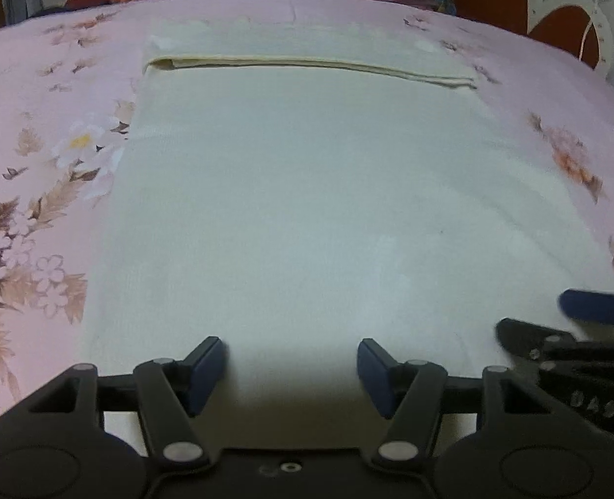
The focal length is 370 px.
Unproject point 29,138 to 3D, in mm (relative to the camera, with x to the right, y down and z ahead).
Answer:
(-231, -95, 229)

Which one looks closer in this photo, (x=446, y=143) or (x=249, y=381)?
(x=249, y=381)

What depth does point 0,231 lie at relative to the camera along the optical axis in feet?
0.558

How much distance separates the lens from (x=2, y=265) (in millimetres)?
156

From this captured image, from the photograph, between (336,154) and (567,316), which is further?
(336,154)

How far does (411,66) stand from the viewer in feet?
1.266

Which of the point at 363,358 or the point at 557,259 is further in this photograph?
the point at 557,259

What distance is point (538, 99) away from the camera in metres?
0.428

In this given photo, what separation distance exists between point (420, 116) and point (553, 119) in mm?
258

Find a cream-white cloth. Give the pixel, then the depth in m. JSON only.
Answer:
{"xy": [300, 202], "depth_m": 0.214}

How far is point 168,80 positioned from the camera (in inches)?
11.72

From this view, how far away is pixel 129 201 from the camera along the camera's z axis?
0.198 m

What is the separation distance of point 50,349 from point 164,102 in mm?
219

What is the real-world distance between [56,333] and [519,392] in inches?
7.36

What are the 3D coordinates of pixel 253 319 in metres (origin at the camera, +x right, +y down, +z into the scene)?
(-0.024, 0.032, 0.162)

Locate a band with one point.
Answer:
[300, 50]

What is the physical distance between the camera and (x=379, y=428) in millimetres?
137

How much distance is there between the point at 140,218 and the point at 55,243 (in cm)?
5.4

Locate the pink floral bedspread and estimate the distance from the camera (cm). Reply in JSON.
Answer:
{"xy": [6, 172], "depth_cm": 20.2}

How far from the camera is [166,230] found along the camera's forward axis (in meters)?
0.188
